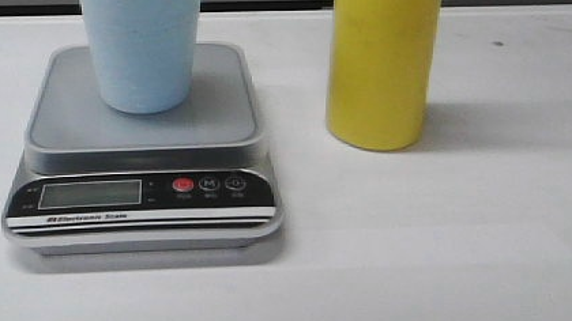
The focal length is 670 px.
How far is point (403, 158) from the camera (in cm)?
42.8
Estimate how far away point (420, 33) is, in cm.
40.4
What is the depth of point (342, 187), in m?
0.402
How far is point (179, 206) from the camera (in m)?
0.349
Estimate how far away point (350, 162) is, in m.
0.422
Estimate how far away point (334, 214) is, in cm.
37.9
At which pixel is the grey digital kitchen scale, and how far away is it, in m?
(96, 177), 0.377 m
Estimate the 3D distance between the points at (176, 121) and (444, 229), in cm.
16.5
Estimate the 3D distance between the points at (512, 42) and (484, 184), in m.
0.233
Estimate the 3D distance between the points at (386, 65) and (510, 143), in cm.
10.8
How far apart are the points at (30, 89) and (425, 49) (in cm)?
29.4
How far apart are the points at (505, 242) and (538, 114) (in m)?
0.156
